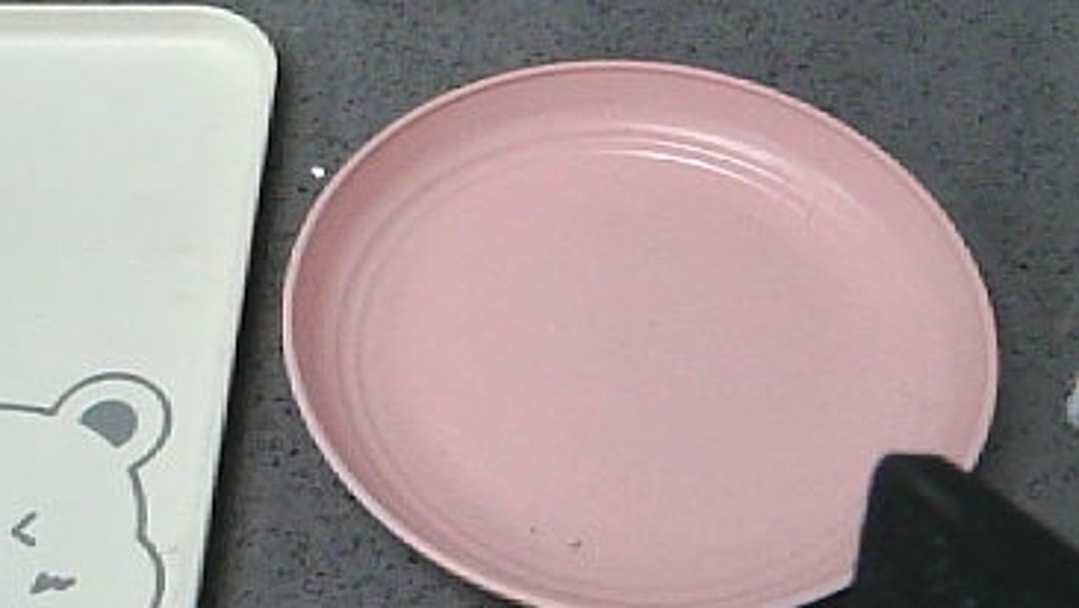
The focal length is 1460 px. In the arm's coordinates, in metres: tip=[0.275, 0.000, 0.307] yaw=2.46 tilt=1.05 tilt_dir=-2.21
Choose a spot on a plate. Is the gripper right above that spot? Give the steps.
Plate: pixel (620, 317)
Spot straight below the gripper: below the image
Offset right in the image ≈ 0.053 m
Offset up in the image ≈ 0.198 m
Image right, in the arm's axes = (cos(yaw), sin(yaw)) = (cos(2.46), sin(2.46)) = (-0.777, 0.630)
Image up, in the arm's axes = (-sin(yaw), cos(yaw)) = (-0.630, -0.777)
Move = offset right × image right + offset up × image up = 0.053 × (-0.777, 0.630) + 0.198 × (-0.630, -0.777) = (-0.166, -0.120) m
Goal = tip + move = (0.275, 0.000) + (-0.166, -0.120) = (0.109, -0.120) m
Distance to move = √((-0.166)² + (-0.120)²) = 0.205 m
Lined up (within 0.02 m)? 0.205 ≥ 0.02, so no
